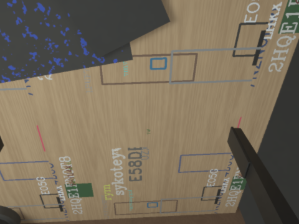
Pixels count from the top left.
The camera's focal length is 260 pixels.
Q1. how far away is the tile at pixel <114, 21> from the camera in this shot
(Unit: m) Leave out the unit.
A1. 0.310

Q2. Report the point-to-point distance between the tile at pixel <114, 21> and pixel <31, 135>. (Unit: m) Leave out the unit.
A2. 0.227

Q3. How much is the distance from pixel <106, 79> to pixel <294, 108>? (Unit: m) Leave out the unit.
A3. 1.405

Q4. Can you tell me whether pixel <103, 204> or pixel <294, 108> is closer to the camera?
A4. pixel <103, 204>

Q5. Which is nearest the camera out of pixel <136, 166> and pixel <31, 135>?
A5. pixel <31, 135>

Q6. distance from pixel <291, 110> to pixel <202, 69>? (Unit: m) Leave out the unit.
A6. 1.327

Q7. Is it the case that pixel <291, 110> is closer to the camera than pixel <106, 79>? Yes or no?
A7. No.

